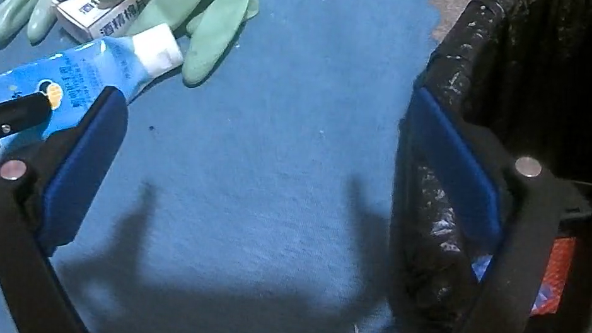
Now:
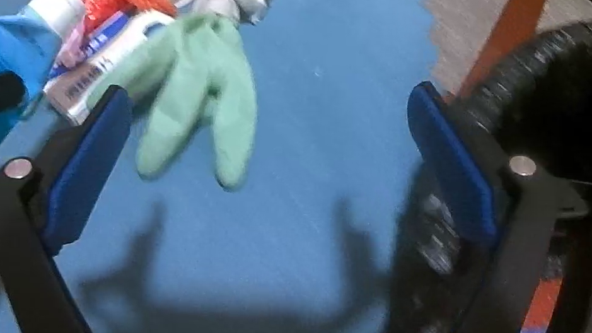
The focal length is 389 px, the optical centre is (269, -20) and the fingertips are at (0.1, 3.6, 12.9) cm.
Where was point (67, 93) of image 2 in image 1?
[81, 9]
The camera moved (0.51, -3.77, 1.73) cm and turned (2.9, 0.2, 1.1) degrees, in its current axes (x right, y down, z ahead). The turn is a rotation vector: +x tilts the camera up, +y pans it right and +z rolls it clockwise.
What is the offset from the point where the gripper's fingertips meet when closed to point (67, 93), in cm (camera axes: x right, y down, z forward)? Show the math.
Match in image 1: (81, 9)
Lens distortion: too large to triangulate
Depth ≈ 21.5 cm
Right of the camera ≈ -12.8 cm
Down from the camera ≈ 7.1 cm
From the fingertips = (right, down, depth) − fingertips = (-12.8, 7.1, 21.5) − (0.1, 3.6, 12.9) = (-12.9, 3.5, 8.6) cm
Would the fingertips close on that exact spot? no
